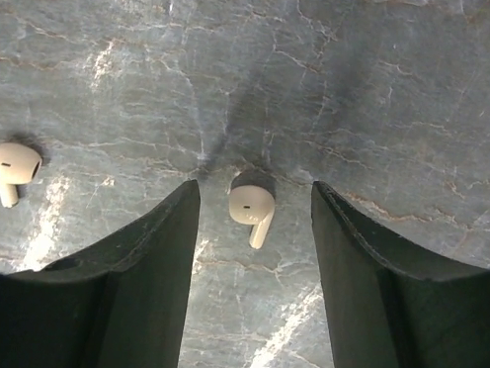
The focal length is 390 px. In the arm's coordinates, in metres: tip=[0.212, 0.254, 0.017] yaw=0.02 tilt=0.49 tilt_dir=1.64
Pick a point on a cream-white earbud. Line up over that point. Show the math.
Cream-white earbud: at (12, 162)
Where the gripper would land: (255, 192)
Gap right in the image ≈ -0.091 m
Gap up in the image ≈ 0.014 m
Image right, in the arm's axes = (cos(yaw), sin(yaw)) = (cos(0.02), sin(0.02)) = (1.000, 0.020)
Image up, in the arm's axes = (-sin(yaw), cos(yaw)) = (-0.020, 1.000)
Move = gap right × image right + gap up × image up = -0.091 × (1.000, 0.020) + 0.014 × (-0.020, 1.000) = (-0.091, 0.012) m
Target = tip + move = (0.212, 0.254) + (-0.091, 0.012) = (0.121, 0.266) m
Distance to move = √((-0.091)² + 0.012²) = 0.092 m
Lined up before moving (within 0.02 m)? 0.092 ≥ 0.02, so no
